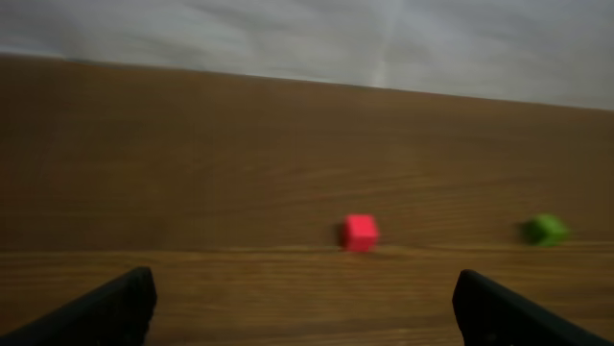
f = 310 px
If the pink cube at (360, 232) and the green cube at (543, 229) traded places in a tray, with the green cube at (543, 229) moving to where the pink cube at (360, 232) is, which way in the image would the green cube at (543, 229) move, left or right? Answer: left
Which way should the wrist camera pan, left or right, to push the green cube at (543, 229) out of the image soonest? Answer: left
